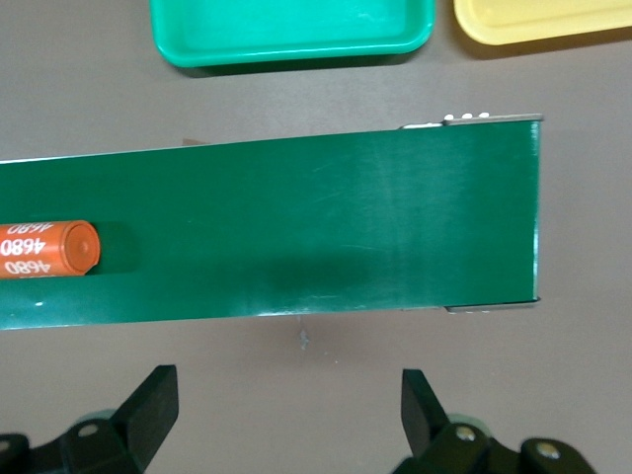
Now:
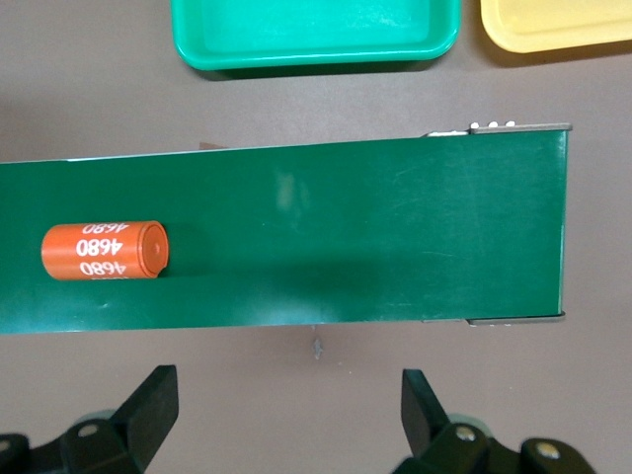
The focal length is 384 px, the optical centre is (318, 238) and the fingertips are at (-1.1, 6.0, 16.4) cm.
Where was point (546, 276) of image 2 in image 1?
[520, 264]
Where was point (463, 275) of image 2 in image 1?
[435, 264]
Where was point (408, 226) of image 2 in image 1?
[376, 218]
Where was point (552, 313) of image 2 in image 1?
[527, 299]
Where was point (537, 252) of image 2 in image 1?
[511, 240]
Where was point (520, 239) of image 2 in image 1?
[493, 228]
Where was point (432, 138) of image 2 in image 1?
[405, 131]
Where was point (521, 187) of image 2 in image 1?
[495, 177]
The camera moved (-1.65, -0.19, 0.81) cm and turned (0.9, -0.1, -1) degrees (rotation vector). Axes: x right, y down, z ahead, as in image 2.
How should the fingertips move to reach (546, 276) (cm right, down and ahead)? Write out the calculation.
In image 1: (520, 264)
Lens distortion: small
Corrected for the turn = (520, 264) rotated by (-0.9, 0.1, 1) degrees = (521, 274)
Shift in x = 521 − 546 = -25 px
Pixels from centre = 521 − 318 = 203 px
Depth = (focal length × move right − pixels from centre × move ahead) ÷ shift = (384 × (-1.65) − 203 × 0.81) ÷ (-25) = (-633.6 − 164.43) ÷ (-25) = -798.03 ÷ (-25) = 31.9 cm
Right of the camera ≈ 19.2 cm
Down from the camera ≈ 3.2 cm
From the fingertips = (right, down, depth) − fingertips = (19.2, 3.2, 31.9) − (-1.1, 6.0, 16.4) = (20.3, -2.8, 15.5) cm
Between the fingers? no
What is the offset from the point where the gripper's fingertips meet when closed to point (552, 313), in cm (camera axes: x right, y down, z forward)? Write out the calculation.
In image 1: (527, 299)
Lens distortion: small
Corrected for the turn = (527, 299) rotated by (-0.9, 0.1, 1) degrees = (527, 309)
Shift in x = 527 − 552 = -25 px
Pixels from centre = 527 − 318 = 209 px
Depth = (focal length × move right − pixels from centre × move ahead) ÷ shift = (384 × (-1.65) − 209 × 0.81) ÷ (-25) = (-633.6 − 169.29) ÷ (-25) = -802.89 ÷ (-25) = 32.1 cm
Right of the camera ≈ 19.8 cm
Down from the camera ≈ 6.4 cm
From the fingertips = (right, down, depth) − fingertips = (19.8, 6.4, 32.1) − (-1.1, 6.0, 16.4) = (20.9, 0.4, 15.7) cm
Between the fingers? no
